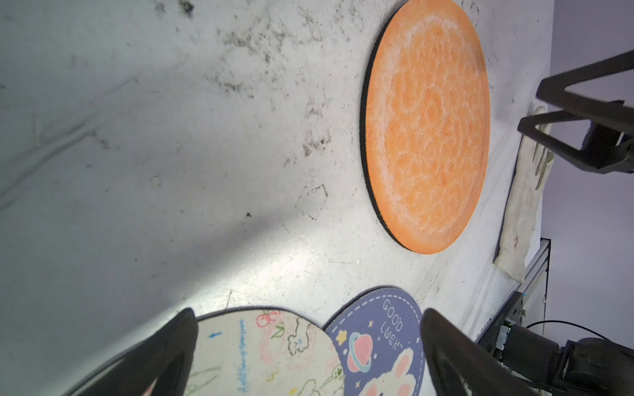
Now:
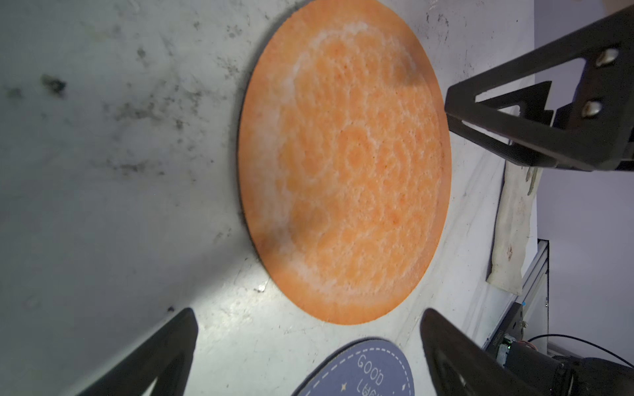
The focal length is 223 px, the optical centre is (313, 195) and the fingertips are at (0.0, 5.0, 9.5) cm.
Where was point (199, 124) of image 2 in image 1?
[281, 61]
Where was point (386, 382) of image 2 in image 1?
[404, 331]
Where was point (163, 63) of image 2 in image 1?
[260, 3]
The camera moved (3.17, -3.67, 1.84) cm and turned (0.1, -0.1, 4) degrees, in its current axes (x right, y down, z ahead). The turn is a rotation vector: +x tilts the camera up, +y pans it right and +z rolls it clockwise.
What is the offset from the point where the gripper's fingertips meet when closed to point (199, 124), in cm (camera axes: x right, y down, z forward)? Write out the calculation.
In image 1: (281, 61)
Lens distortion: small
Corrected for the turn = (281, 61) rotated by (-0.1, 0.1, -4) degrees = (272, 64)
Shift in x = 272 - 199 = 73 px
Pixels from centre = 272 - 313 = -41 px
Depth = (focal length * move right - pixels from centre * move ahead) / shift = (223 * 3.17 - (-41) * 1.84) / 73 = (706.91 - (-75.44)) / 73 = 782.35 / 73 = 10.7 cm
Right of the camera ~ -5.5 cm
Down from the camera ~ -3.2 cm
From the fingertips = (right, down, depth) - fingertips = (-5.5, -3.2, 10.7) - (0.0, 5.0, 9.5) = (-5.5, -8.2, 1.2) cm
Is that point where the fingertips would close? no
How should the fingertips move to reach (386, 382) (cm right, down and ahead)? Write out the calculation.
In image 1: (404, 331)
Lens distortion: small
Corrected for the turn = (404, 331) rotated by (-0.1, 0.1, -4) degrees = (414, 325)
Shift in y = 325 - 382 = -57 px
Pixels from centre = 325 - 195 = 130 px
Depth = (focal length * move down - pixels from centre * move ahead) / shift = (223 * (-3.67) - 130 * 1.84) / (-57) = (-818.41 - 239.2) / (-57) = -1057.61 / (-57) = 18.6 cm
Right of the camera ~ 6.2 cm
Down from the camera ~ 14.8 cm
From the fingertips = (right, down, depth) - fingertips = (6.2, 14.8, 18.6) - (0.0, 5.0, 9.5) = (6.2, 9.8, 9.1) cm
Is that point where the fingertips would close? no
